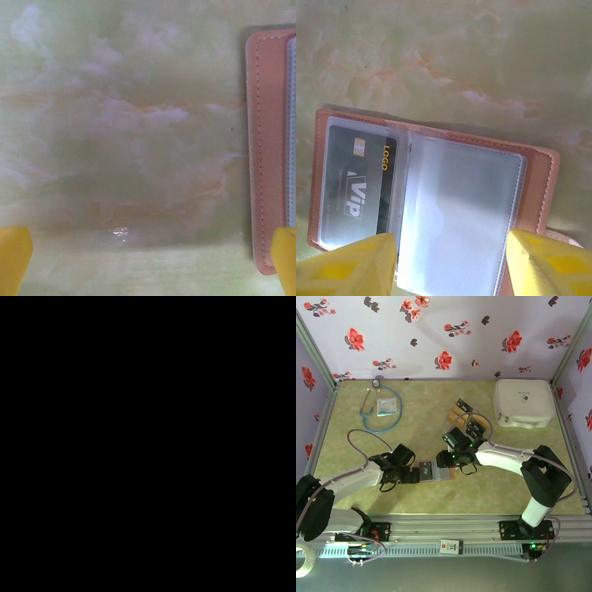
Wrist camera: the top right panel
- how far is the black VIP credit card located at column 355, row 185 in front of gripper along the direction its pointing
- Approximately 0.066 m.
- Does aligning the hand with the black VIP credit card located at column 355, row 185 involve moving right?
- no
